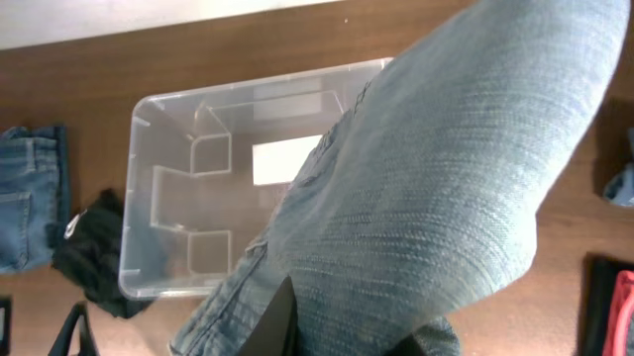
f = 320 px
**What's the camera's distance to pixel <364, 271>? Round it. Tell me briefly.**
The depth of pixel <364, 271> is 7 centimetres.

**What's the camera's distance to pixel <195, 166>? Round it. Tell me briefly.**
The depth of pixel <195, 166> is 57 centimetres.

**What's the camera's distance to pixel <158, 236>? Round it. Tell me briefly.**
The depth of pixel <158, 236> is 47 centimetres.

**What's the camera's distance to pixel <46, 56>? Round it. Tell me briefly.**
The depth of pixel <46, 56> is 72 centimetres.

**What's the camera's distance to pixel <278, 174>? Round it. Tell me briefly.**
The depth of pixel <278, 174> is 54 centimetres.

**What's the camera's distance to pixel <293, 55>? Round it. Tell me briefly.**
The depth of pixel <293, 55> is 59 centimetres.

